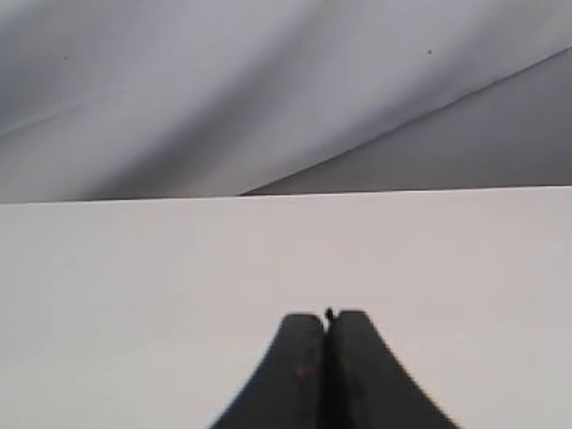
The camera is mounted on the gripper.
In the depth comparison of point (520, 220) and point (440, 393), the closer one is point (440, 393).
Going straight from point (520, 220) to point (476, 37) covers 29.6 cm.
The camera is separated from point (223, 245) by 62.4 cm.
